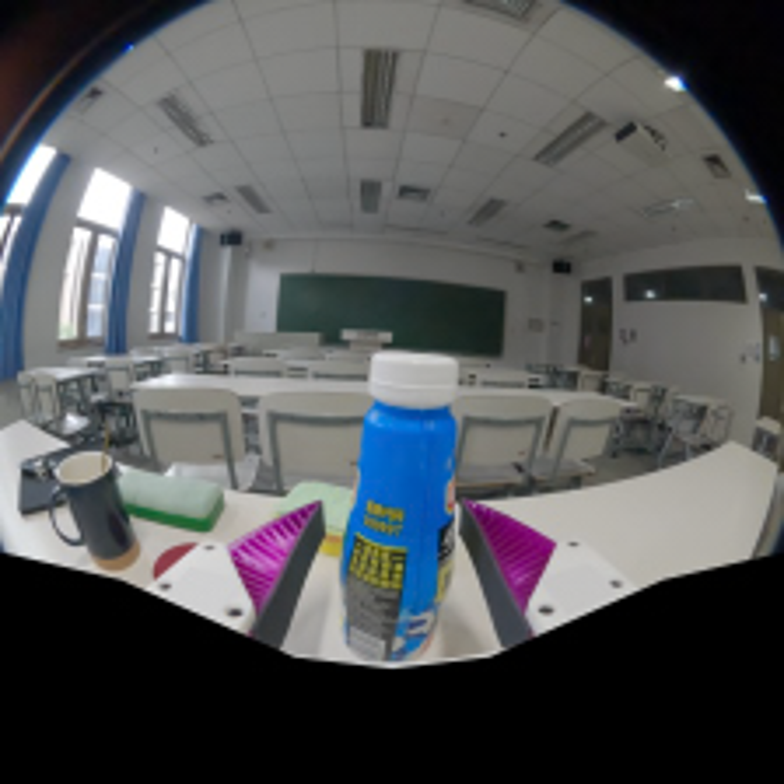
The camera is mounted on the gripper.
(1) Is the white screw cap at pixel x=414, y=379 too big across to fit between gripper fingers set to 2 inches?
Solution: No
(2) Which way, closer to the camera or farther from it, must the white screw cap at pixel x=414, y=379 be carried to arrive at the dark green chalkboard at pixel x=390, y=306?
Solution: farther
